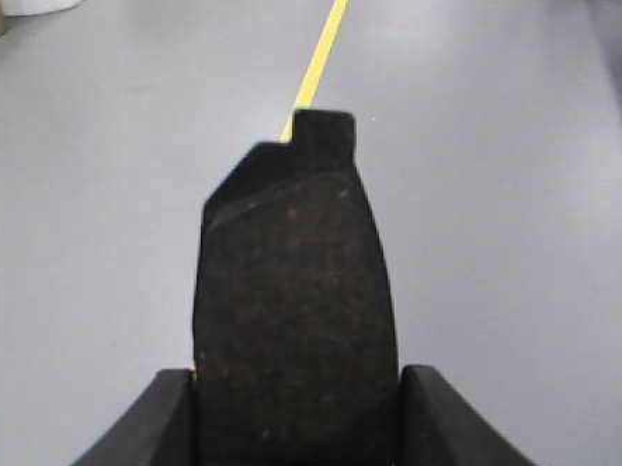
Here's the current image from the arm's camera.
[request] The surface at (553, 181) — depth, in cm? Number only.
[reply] 191.0
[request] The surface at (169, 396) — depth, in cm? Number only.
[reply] 10.2
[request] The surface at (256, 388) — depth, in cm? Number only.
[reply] 12.2
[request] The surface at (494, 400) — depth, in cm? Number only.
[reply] 135.3
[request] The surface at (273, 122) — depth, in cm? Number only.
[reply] 221.2
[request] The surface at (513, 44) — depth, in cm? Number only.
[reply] 262.1
